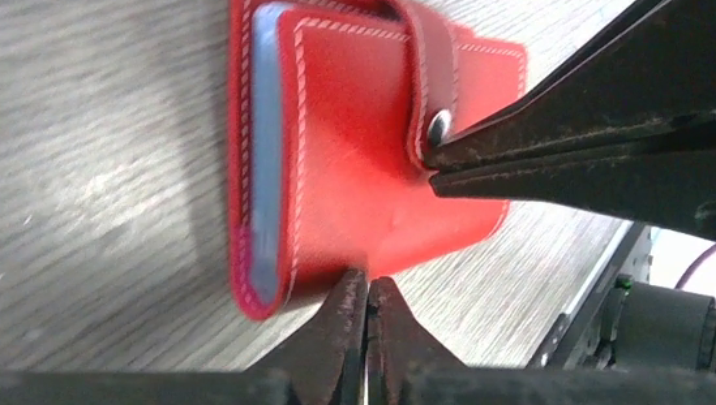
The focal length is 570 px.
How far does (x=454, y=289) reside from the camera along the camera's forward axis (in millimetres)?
227

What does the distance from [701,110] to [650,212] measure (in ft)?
0.075

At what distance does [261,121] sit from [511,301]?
7.43 inches

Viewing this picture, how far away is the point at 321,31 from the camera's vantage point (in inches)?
4.81

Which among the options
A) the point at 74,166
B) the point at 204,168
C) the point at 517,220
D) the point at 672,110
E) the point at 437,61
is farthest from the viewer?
the point at 517,220

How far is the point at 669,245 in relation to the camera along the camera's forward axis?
1.649 ft

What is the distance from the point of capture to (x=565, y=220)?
318 millimetres

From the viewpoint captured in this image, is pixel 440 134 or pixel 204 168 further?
pixel 440 134

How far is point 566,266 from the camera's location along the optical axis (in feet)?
1.082

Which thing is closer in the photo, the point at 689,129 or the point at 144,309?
the point at 689,129

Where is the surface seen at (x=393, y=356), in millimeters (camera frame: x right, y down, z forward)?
(6, 25, 90)

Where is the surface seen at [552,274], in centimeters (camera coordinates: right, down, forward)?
(10.9, 4.0, 31.3)

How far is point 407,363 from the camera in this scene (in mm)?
87

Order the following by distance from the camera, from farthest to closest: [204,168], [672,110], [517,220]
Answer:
[517,220]
[204,168]
[672,110]

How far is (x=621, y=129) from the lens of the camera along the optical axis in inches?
3.79

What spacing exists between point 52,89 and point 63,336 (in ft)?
0.152

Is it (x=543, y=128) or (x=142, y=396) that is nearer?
(x=142, y=396)

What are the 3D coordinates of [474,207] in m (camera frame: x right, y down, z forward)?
(0.038, 0.002, 0.182)

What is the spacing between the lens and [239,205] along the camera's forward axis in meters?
0.133

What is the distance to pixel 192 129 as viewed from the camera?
4.91 inches

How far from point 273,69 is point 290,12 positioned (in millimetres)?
12

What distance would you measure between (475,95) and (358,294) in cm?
7.4

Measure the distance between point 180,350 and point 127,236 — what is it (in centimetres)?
3.1
